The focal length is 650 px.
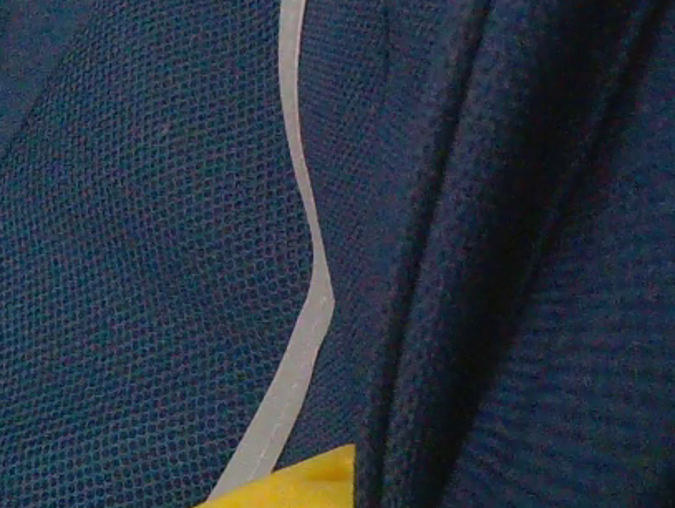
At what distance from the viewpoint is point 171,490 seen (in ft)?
0.54

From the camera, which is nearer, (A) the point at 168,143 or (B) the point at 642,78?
(B) the point at 642,78

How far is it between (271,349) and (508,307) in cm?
10.7

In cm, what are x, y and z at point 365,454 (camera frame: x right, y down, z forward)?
(0.3, 1.9, 6.4)

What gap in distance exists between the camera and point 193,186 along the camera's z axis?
16.8cm

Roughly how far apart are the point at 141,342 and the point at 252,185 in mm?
52

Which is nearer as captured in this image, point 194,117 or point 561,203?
point 561,203

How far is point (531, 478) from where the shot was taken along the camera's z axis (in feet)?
0.17

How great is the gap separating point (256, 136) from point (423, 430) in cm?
11.6

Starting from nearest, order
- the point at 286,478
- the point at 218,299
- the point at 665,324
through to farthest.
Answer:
1. the point at 665,324
2. the point at 286,478
3. the point at 218,299

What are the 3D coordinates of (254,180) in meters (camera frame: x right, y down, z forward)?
(-0.020, -0.018, 0.162)

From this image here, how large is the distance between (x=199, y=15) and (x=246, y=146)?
0.04 m

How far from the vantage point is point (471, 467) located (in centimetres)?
6.0

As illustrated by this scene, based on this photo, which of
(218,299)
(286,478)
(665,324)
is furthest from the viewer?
(218,299)

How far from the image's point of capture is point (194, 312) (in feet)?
0.56

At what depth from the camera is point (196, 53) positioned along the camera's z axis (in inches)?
6.76

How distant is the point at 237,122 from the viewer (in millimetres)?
165

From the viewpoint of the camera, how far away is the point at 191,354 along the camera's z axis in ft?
0.55

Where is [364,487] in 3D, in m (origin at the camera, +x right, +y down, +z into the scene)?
(0.003, 0.023, 0.064)

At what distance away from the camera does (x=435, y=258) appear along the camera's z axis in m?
0.06

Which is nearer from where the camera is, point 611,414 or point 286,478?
point 611,414

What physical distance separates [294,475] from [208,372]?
90 mm
